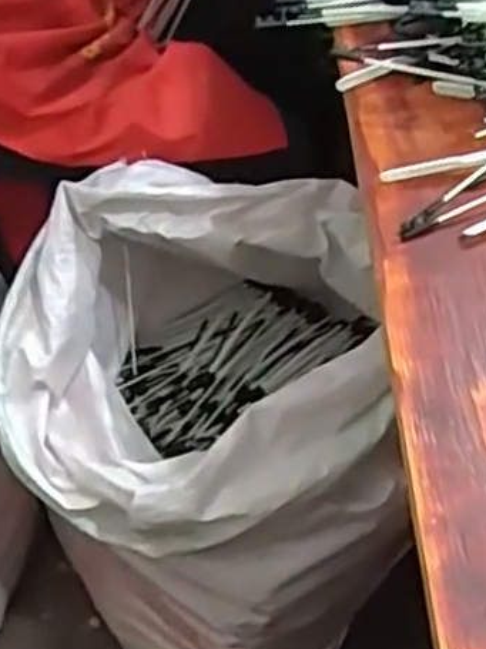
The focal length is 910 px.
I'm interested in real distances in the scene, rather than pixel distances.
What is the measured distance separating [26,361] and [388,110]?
1.294ft

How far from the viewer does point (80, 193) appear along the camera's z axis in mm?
778

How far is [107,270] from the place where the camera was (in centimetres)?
90.2

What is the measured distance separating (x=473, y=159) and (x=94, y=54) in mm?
466

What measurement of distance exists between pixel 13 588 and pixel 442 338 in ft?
2.586

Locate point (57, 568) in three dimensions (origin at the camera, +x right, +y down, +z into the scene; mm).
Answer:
(-224, 294, 1133)

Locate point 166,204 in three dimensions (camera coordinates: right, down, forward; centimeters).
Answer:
(-6.7, -10.4, 78.6)

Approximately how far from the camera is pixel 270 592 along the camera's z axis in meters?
0.799

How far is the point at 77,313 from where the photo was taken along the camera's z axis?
0.788 m

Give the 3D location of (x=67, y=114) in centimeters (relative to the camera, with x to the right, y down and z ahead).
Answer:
(-15.9, -19.0, 81.9)

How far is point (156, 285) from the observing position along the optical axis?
1.006m

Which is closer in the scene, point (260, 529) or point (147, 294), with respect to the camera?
point (260, 529)

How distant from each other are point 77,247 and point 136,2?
0.344m

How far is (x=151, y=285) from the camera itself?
100.2 cm

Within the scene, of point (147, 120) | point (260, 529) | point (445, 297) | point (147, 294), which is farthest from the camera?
point (147, 294)

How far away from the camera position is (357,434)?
75.9 centimetres

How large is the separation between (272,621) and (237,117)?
0.477 meters

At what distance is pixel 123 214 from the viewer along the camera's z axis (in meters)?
0.788

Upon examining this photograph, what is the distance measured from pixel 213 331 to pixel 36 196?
0.238 meters

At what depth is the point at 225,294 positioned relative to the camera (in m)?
1.045

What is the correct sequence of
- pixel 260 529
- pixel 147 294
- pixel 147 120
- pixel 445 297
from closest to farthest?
pixel 445 297 < pixel 260 529 < pixel 147 120 < pixel 147 294

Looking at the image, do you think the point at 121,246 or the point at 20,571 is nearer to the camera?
the point at 121,246
